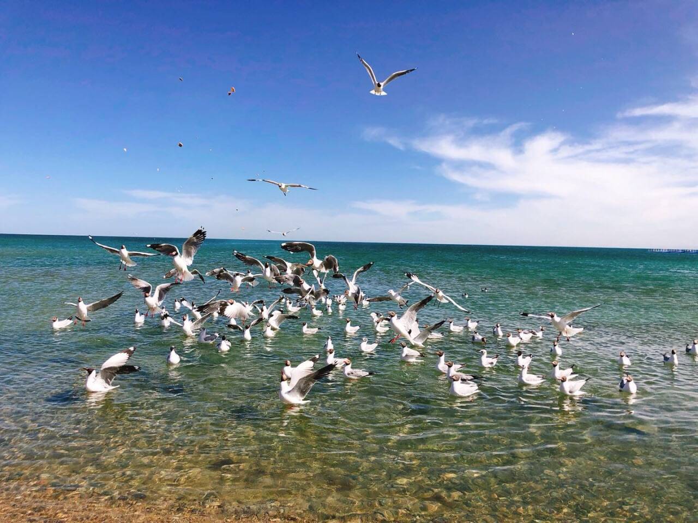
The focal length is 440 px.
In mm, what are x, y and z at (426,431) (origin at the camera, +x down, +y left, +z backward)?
(3427, -1568, -8969)

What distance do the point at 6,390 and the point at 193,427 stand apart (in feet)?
17.3

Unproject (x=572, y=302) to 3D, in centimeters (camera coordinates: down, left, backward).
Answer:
(275, -1513, -3005)

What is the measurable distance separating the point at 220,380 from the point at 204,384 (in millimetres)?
499

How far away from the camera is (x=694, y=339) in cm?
1627

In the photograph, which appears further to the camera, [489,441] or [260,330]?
[260,330]

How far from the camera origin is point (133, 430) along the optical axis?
866 cm

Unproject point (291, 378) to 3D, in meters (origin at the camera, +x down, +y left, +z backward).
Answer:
(2.77, 1.36, -10.54)

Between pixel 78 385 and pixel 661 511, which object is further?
pixel 78 385

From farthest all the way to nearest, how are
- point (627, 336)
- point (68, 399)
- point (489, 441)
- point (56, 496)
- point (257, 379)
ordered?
point (627, 336), point (257, 379), point (68, 399), point (489, 441), point (56, 496)

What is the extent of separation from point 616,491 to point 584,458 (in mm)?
947

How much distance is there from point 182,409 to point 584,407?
30.3ft

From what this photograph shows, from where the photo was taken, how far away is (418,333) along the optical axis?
15172 millimetres

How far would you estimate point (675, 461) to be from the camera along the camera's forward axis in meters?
7.89

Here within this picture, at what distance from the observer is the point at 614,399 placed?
11016mm

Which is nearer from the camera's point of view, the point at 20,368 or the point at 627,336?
the point at 20,368

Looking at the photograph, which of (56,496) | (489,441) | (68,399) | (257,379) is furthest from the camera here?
(257,379)

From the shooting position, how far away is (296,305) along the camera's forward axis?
2428 cm

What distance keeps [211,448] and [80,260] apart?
64.1m

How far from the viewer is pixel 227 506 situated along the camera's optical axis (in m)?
6.27

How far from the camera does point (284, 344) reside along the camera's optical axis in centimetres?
1677

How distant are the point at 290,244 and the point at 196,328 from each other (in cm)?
501

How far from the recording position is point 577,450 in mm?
8242
